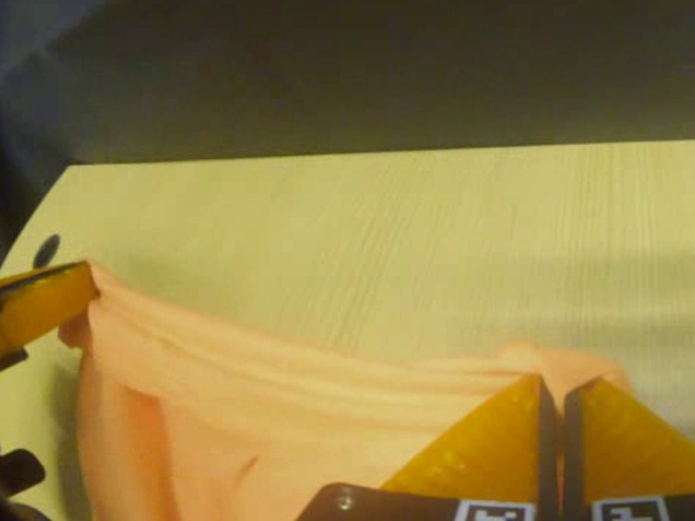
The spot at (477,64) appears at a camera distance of twenty-two centimetres.
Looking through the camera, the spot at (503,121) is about twenty-six centimetres away.
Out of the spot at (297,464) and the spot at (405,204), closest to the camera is the spot at (297,464).
